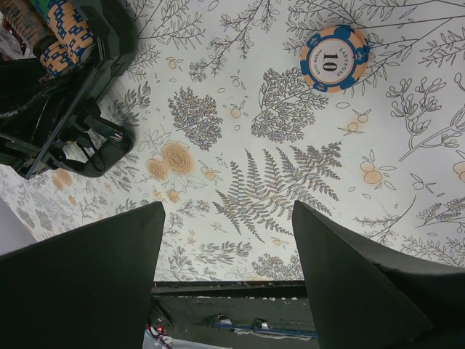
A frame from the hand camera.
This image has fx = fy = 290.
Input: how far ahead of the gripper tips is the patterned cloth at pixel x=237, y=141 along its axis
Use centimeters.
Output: Around 10.9 cm.
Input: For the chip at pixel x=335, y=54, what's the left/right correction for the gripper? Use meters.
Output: Right: 0.069 m.
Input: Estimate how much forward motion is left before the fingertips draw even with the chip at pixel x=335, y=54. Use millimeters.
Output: Around 91 mm.
